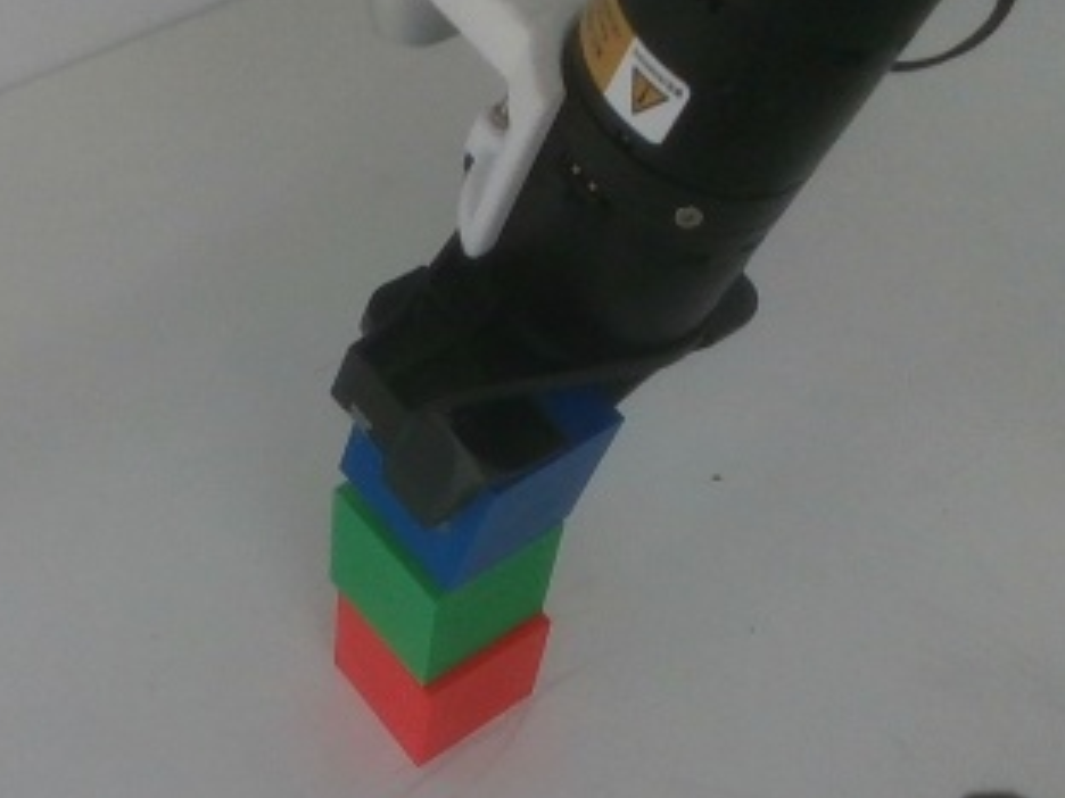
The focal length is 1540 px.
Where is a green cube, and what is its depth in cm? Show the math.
Pixel: (435, 622)
Opposite edges: (331, 572), (538, 613)
Size in pixels = √((538 − 331)² + (613 − 572)²) = 211 px
Physical size ≈ 6.7 cm
Distance = focal length × physical size ÷ size in pixels = 1540 × 6.7 ÷ 211 = 48.9 cm
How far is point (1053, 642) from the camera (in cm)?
56.7
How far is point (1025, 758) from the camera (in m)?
0.540
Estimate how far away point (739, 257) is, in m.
0.335
